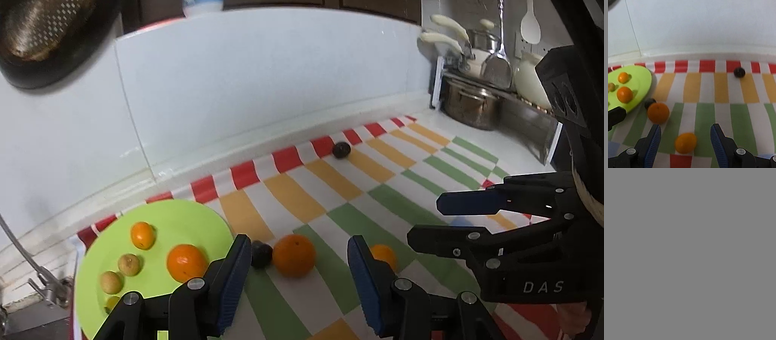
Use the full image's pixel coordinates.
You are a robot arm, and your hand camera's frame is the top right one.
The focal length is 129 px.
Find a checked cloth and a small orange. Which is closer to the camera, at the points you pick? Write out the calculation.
Checked cloth: at (757, 107), depth: about 23.8 cm
Small orange: at (686, 143), depth: about 18.2 cm
Compare the depths: 18.2 < 23.8
Closer: small orange
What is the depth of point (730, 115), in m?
0.24
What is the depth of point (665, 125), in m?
0.24
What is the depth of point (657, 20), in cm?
30.1
